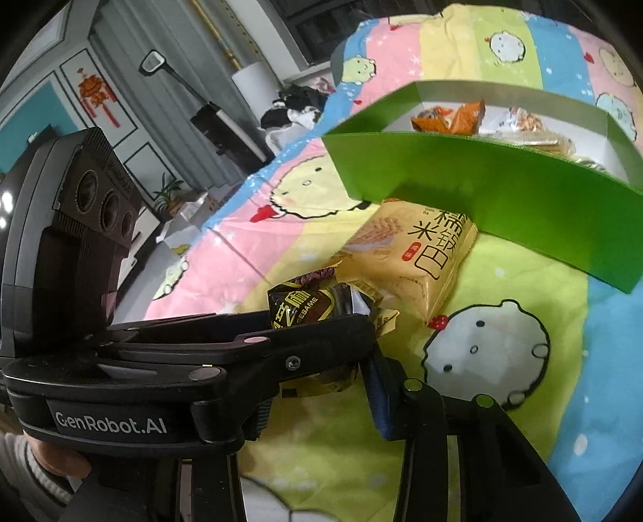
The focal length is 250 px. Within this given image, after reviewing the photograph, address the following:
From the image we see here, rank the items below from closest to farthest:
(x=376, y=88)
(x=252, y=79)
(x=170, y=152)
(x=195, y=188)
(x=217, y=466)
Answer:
(x=217, y=466), (x=376, y=88), (x=252, y=79), (x=170, y=152), (x=195, y=188)

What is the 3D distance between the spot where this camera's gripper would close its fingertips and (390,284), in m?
0.05

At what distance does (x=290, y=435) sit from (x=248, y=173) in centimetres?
138.4

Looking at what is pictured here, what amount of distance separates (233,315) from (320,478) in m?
0.10

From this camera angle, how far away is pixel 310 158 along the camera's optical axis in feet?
1.06

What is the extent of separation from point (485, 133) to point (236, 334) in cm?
26.6

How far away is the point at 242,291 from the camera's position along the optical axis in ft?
0.70

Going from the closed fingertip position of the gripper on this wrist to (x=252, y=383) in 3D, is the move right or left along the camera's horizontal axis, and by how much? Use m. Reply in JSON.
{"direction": "left", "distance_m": 0.017}

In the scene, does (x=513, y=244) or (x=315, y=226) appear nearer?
(x=513, y=244)

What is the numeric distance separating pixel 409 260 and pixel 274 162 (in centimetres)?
31.6

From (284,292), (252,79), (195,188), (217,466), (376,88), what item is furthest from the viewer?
(195,188)

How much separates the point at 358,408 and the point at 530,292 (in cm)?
12.3

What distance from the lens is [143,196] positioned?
165.2 centimetres

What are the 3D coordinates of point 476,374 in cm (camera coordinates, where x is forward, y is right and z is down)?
(10.1, 8.0, 5.1)

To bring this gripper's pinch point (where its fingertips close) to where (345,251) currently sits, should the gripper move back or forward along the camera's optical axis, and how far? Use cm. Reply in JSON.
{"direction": "forward", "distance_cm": 2.9}

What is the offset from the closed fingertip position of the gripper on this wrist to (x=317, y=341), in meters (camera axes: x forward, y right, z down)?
(-0.053, -0.002, -0.016)

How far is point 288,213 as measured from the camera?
0.26 m

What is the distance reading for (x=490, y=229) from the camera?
0.14 meters

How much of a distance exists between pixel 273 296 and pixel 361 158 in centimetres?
13.8

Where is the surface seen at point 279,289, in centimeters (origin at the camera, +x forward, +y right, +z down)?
(10.3, -1.7, 0.6)

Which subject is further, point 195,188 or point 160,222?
point 195,188

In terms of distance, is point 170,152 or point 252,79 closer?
point 252,79

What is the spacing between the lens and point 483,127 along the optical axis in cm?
17.4

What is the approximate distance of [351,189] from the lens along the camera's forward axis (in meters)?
0.22

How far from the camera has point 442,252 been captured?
0.13 meters

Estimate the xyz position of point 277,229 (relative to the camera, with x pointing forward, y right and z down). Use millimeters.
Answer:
(248, -42, -47)

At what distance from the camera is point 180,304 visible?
23.3cm
